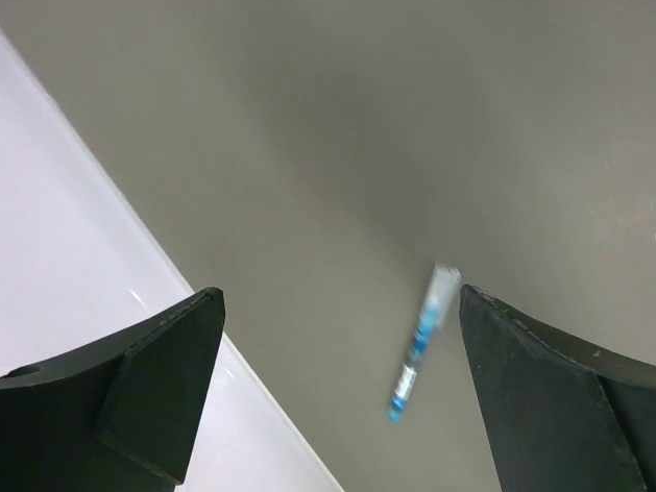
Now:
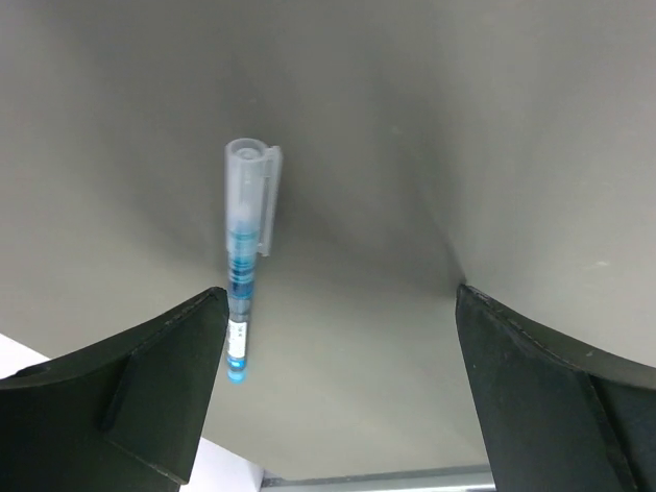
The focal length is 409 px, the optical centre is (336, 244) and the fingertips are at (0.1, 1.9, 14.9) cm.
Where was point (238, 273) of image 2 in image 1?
[421, 335]
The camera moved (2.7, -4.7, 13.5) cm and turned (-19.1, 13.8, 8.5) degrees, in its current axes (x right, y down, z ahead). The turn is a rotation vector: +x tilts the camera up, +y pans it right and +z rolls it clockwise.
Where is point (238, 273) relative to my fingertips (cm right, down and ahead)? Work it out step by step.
Same point in image 1: (421, 335)
Lens distortion: small
Without the rotation = (421, 335) rotated by (19.1, -13.8, -8.5) degrees = (322, 191)
Shift in x = 322 − 238 = 84 px
Pixels from centre = 322 − 336 = -14 px
Depth = (focal length × move right − pixels from centre × move ahead) ÷ shift = (409 × 2.7 − (-14) × 13.5) ÷ 84 = (1104.3 − (-189)) ÷ 84 = 1293.3 ÷ 84 = 15.4 cm
Right of the camera = (x − centre x) × depth ÷ focal length = (238 − 336) × 15.4 ÷ 409 = -3.7 cm
Down from the camera = (y − centre y) × depth ÷ focal length = (273 − 244) × 15.4 ÷ 409 = 1.1 cm
Offset = (right, down, depth) − fingertips = (-3.7, 1.1, 15.4) − (0.1, 1.9, 14.9) = (-3.8, -0.8, 0.5) cm
Would closing now pinch that exact spot? maybe
